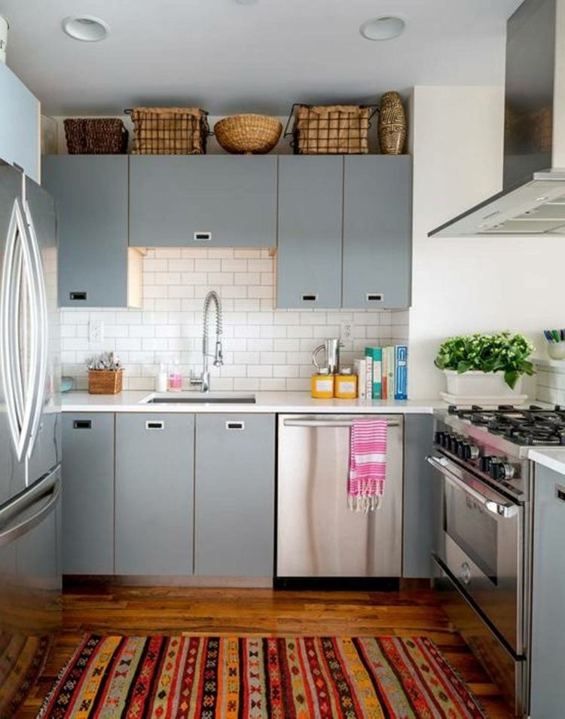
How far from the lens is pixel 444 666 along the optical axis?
2.37 meters

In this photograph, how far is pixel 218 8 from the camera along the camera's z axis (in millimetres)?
2445

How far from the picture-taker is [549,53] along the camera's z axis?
6.88 ft

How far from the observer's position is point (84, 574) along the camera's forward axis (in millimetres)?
3066

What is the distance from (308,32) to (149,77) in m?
0.93

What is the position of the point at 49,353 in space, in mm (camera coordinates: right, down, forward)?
(-863, -24, 2211)

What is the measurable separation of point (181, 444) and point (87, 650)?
100 cm

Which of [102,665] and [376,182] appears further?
[376,182]

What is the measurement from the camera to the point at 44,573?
2221 mm

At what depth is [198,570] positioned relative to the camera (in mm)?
3059

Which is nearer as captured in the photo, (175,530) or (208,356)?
(175,530)

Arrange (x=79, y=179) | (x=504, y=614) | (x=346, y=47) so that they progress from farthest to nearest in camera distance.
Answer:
(x=79, y=179)
(x=346, y=47)
(x=504, y=614)

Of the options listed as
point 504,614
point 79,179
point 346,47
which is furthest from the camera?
point 79,179

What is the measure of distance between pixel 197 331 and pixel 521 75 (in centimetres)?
220

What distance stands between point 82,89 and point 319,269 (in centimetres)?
162

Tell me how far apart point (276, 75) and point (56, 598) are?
266 centimetres

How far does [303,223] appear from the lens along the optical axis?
130 inches

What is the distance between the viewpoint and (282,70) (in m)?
3.02

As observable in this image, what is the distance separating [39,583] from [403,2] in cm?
265

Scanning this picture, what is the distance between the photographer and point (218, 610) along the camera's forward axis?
112 inches

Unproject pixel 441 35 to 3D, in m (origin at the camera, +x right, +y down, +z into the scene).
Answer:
(0.72, -1.46, 2.68)

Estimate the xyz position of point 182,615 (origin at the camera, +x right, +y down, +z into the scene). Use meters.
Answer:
(-0.47, 1.20, 2.80)

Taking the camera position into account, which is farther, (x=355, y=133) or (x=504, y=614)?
(x=355, y=133)
